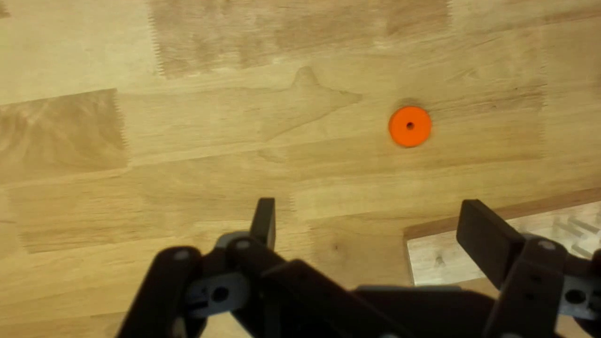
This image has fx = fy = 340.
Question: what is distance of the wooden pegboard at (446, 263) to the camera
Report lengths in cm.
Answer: Depth: 34.7 centimetres.

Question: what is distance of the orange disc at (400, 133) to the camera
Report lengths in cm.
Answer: Depth: 32.5 centimetres.

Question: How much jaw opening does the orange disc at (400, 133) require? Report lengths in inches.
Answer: It measures about 1.6 inches.

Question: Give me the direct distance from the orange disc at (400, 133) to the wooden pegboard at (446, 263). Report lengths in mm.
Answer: 141 millimetres or so.

